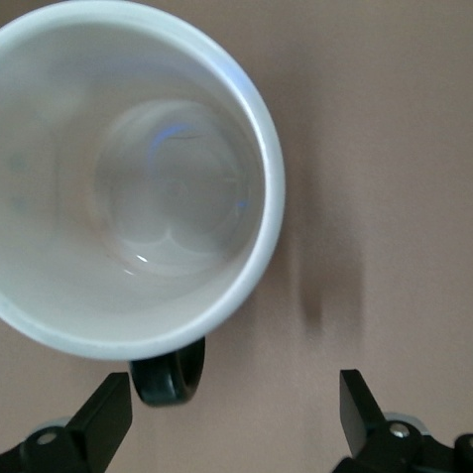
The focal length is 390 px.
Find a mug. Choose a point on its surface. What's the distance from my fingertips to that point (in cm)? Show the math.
Where the fingertips would meet: at (235, 379), depth ≈ 16.4 cm
Mug: at (114, 177), depth ≈ 18.6 cm
Forward = object depth − fingertip depth = 18.6 − 16.4 = 2.2 cm
Right of the fingertips ≈ -6.0 cm
Down from the fingertips ≈ -9.0 cm
Total distance = √(forward² + right² + down²) = √(2.2² + (-6.0)² + (-9.0)²) = 11.0 cm
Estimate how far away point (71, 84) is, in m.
0.131
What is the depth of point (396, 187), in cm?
18.7
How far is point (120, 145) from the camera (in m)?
0.184
